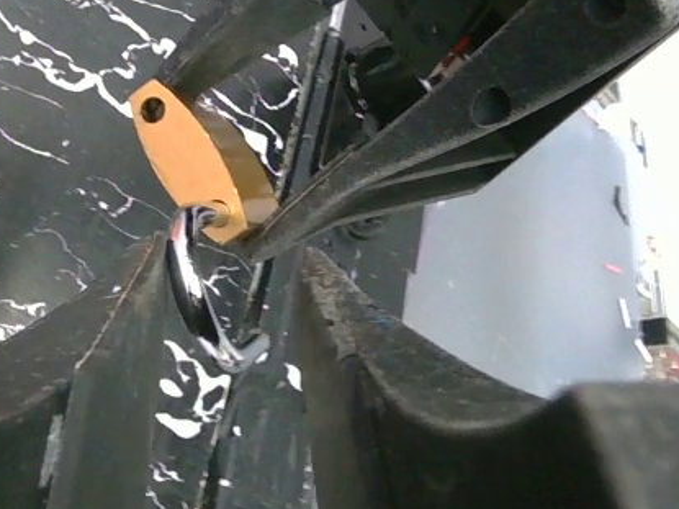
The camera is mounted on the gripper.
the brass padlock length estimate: 5 centimetres
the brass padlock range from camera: 19 centimetres
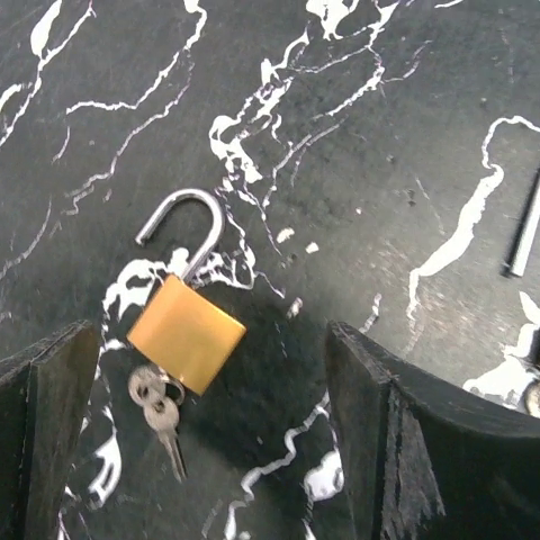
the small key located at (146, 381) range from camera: 19 centimetres
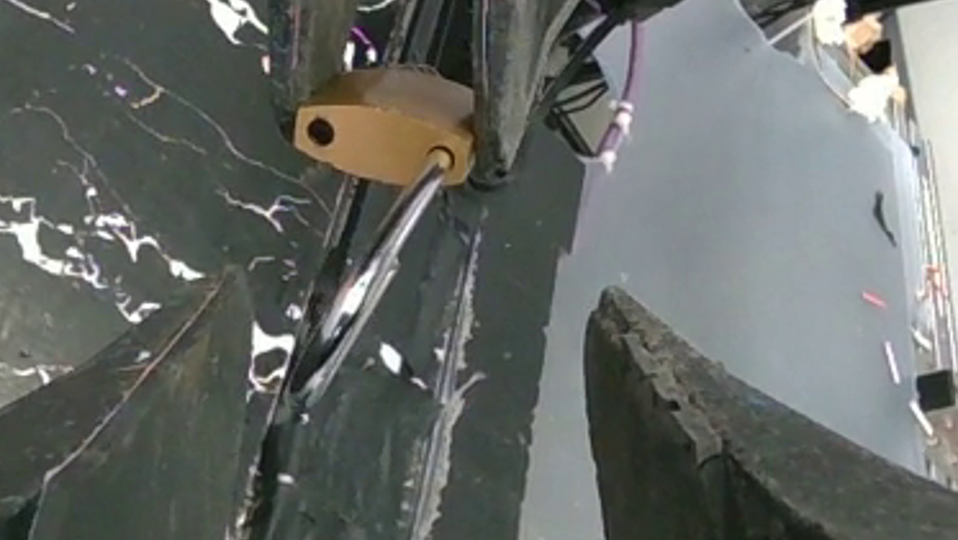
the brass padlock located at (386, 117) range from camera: 19 centimetres
